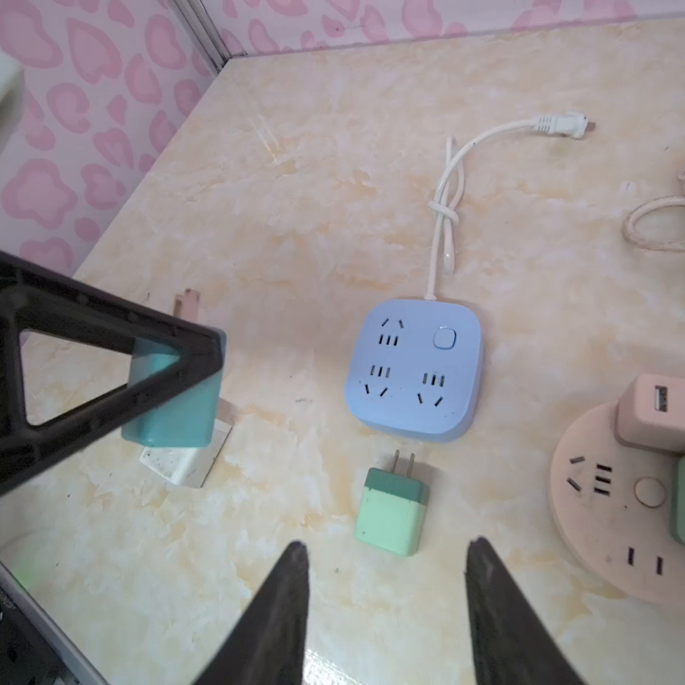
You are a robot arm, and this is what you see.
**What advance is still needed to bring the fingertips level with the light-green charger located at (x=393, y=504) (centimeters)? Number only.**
11.9

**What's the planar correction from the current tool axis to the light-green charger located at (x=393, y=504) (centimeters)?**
right by 0.9 / down by 11.3

